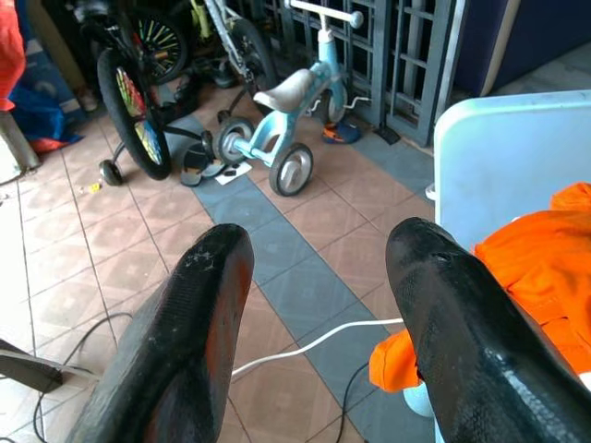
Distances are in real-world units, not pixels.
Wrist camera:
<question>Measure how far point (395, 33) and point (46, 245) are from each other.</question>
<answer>131.4cm.</answer>
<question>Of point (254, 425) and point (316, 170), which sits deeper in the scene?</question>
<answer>Point (316, 170).</answer>
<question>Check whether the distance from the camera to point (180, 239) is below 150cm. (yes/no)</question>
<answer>Yes.</answer>
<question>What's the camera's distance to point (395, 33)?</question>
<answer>115.1cm.</answer>
